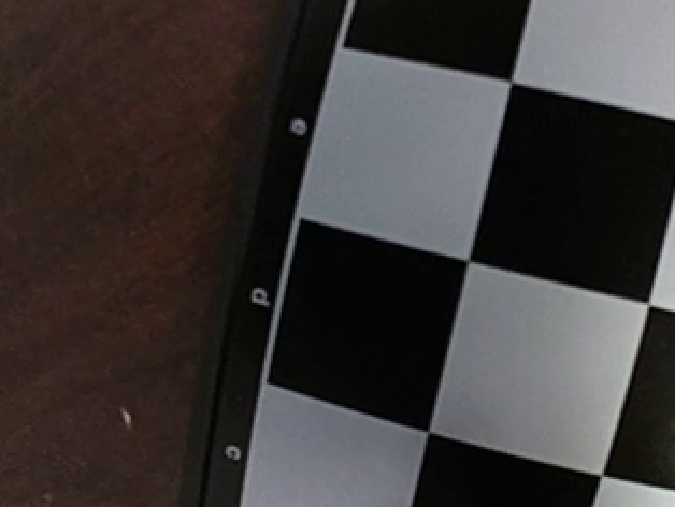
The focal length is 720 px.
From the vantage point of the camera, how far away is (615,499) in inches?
4.56

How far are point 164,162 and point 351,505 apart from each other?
0.08m

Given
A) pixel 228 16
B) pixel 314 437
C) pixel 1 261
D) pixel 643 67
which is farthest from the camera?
pixel 1 261

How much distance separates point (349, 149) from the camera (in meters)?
0.13

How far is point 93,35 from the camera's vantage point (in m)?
0.17

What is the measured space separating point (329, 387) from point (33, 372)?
0.290 ft

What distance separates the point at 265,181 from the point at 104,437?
3.17 inches

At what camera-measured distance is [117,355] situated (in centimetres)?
16.6

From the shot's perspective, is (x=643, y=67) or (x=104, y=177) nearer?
(x=643, y=67)

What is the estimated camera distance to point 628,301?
4.48 inches

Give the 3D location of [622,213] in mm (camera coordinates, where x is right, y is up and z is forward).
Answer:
(47, 6, 114)

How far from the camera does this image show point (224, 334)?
137 mm

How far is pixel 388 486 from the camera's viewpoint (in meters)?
0.13

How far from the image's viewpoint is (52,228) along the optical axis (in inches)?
6.72

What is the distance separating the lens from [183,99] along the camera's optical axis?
0.516 feet

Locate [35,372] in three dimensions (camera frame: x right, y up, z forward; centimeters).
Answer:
(-7.8, -3.1, 17.5)

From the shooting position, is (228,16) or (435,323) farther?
(228,16)

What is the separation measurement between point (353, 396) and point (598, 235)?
52mm

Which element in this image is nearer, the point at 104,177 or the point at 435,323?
the point at 435,323

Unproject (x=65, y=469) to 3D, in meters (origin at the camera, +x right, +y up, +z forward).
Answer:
(-0.071, -0.055, 0.173)

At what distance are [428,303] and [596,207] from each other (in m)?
0.03

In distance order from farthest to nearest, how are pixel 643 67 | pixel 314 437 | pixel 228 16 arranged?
pixel 228 16 → pixel 314 437 → pixel 643 67
